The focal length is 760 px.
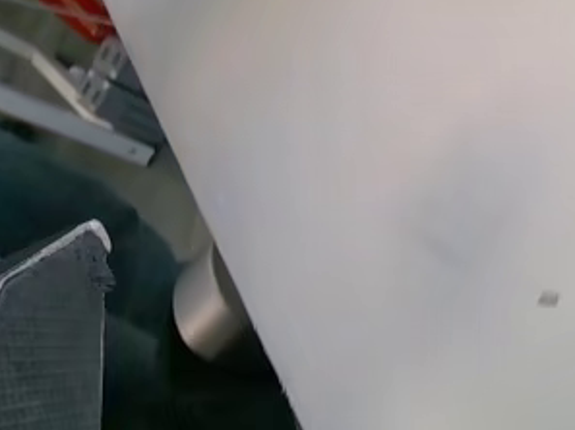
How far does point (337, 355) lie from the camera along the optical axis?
23.4 cm

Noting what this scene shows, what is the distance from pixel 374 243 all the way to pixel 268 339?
0.055 m

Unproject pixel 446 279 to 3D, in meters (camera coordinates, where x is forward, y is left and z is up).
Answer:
(0.208, -0.043, -0.017)

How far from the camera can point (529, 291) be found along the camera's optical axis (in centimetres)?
18.9

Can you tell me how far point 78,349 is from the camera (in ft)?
0.325

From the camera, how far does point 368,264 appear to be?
0.758 ft

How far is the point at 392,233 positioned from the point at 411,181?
1.6cm

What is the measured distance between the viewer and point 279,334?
25.7cm

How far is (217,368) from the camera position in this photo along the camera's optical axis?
0.400 meters

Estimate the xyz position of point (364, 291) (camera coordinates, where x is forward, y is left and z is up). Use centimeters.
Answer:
(23.1, -2.3, -2.2)

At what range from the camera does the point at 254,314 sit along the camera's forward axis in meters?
0.268

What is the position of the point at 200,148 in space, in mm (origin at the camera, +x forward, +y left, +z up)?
(313, 36, 28)

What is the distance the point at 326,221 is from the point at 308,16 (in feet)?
0.269

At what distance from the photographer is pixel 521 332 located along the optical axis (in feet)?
0.616

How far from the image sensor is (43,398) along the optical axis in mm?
87
